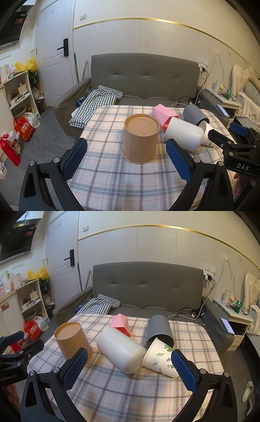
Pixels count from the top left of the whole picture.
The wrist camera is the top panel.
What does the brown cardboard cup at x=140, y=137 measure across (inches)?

3 in

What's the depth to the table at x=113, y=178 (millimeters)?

173 mm

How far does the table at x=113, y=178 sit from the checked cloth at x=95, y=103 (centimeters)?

67 cm

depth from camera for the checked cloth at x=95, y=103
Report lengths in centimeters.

78 cm

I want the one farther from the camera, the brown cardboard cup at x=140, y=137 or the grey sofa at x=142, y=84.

the grey sofa

